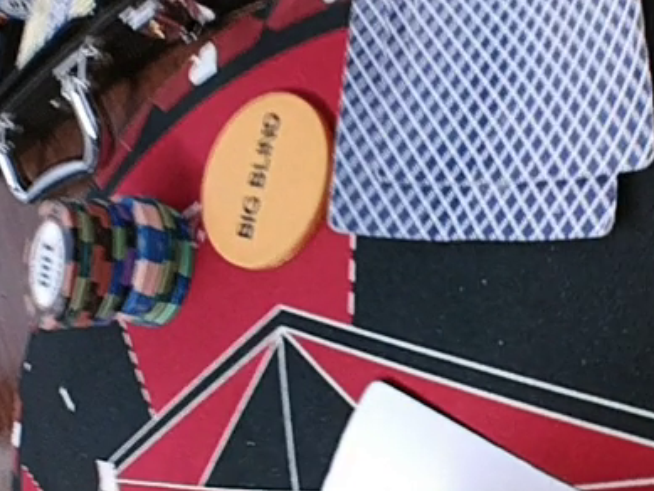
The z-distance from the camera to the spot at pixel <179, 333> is 17.4 centimetres.
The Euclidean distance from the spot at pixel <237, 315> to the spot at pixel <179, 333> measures 2.9 centimetres.
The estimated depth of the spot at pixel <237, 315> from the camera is 15.7 centimetres.
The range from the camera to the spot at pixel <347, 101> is 12.4 centimetres.
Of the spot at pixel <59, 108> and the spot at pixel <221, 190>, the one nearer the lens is the spot at pixel <221, 190>.
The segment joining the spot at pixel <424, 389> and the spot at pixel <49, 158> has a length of 24.2 centimetres.
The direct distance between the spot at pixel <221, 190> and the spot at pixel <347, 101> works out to 5.4 centimetres.
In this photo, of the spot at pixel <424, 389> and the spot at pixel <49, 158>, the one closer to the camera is the spot at pixel <424, 389>.
